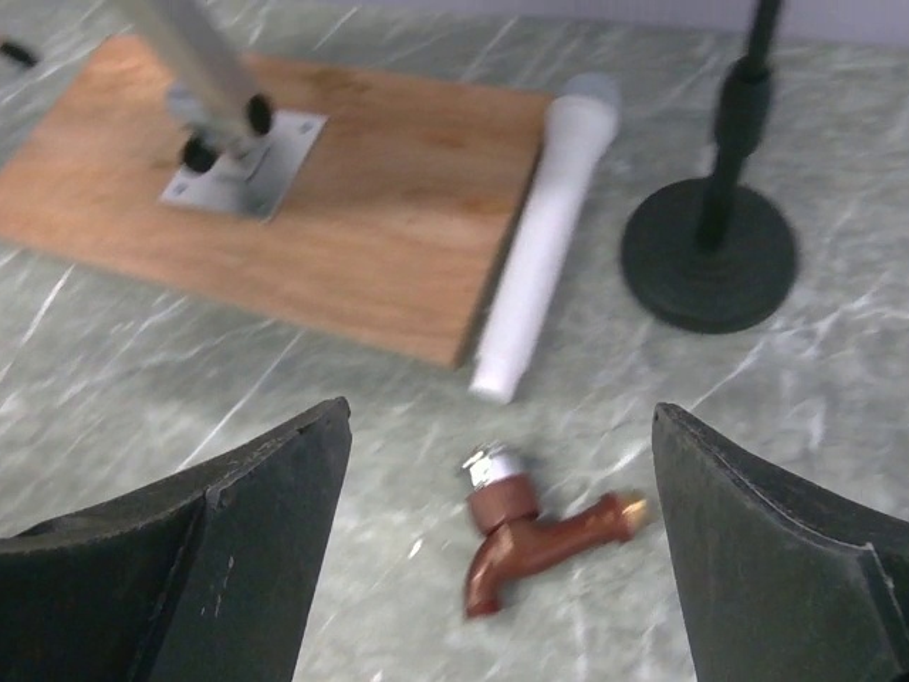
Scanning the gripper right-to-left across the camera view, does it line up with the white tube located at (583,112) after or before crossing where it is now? before
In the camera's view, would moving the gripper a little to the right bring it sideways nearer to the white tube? yes
